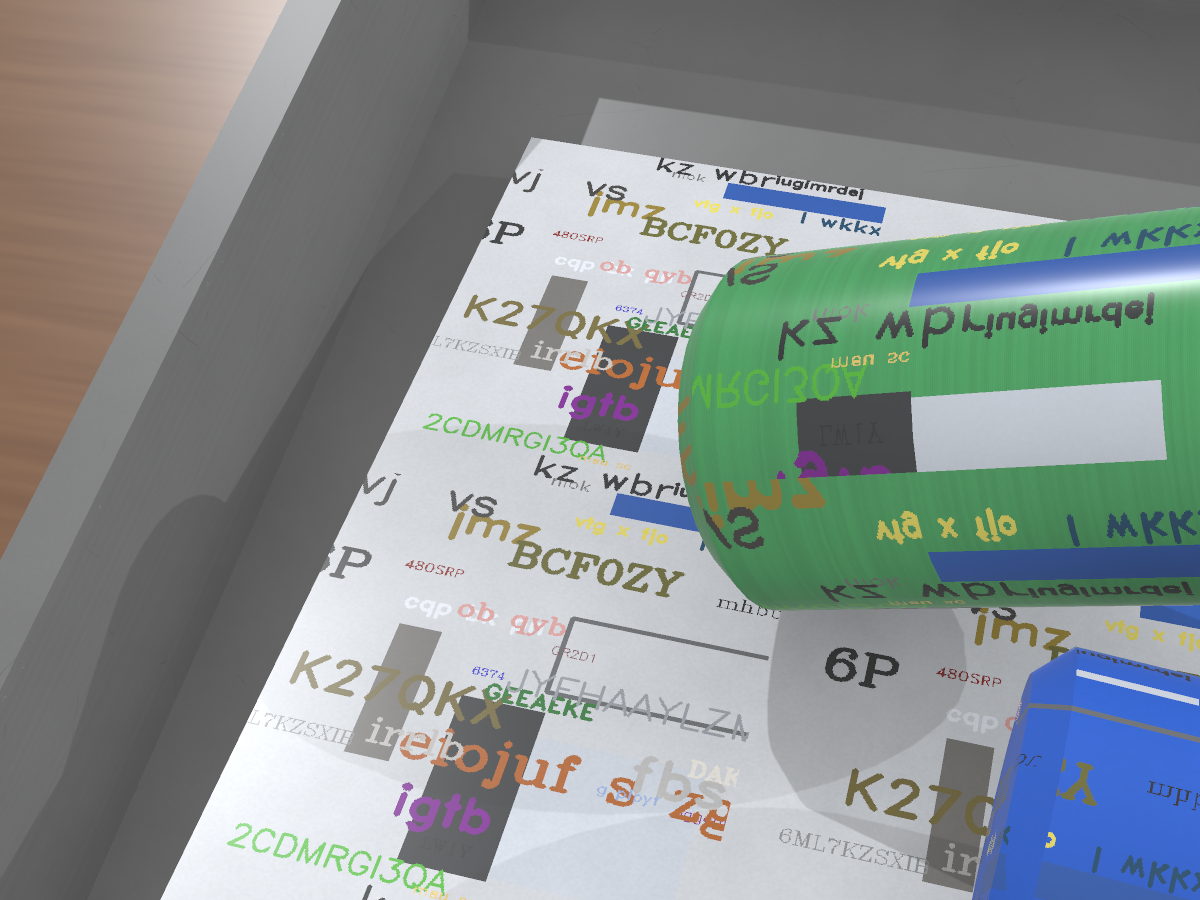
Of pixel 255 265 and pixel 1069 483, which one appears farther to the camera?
pixel 255 265

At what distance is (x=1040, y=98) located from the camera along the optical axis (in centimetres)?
51.0

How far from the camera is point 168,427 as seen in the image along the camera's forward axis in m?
0.417

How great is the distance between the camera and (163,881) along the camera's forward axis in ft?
1.386

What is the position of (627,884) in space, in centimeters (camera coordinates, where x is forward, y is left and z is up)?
(35.1, -0.5, -8.1)

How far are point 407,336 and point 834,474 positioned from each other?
0.600 feet

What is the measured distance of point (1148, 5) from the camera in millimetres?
521

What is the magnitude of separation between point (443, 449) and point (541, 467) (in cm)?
2.3

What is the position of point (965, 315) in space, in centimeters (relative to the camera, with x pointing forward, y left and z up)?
(33.2, -6.5, 2.4)

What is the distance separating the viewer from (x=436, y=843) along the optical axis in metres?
0.357

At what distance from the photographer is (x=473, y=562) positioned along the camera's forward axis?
0.406m

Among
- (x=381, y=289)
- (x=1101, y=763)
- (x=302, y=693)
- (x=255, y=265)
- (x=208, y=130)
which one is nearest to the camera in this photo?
(x=1101, y=763)

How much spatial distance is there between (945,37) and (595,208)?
4.62 inches

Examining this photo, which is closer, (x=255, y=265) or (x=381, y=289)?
(x=255, y=265)

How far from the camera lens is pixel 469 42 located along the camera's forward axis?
0.548 meters

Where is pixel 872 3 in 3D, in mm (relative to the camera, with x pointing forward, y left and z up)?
(536, -78, 128)

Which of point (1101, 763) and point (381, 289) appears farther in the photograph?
point (381, 289)

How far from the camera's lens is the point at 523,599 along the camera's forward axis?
398 mm

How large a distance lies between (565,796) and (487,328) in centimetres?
13.6

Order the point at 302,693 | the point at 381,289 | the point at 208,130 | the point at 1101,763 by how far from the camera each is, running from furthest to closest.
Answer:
1. the point at 208,130
2. the point at 381,289
3. the point at 302,693
4. the point at 1101,763

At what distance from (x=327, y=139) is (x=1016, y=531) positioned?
0.716 ft

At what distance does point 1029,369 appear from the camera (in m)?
0.322

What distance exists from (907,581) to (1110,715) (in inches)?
2.51
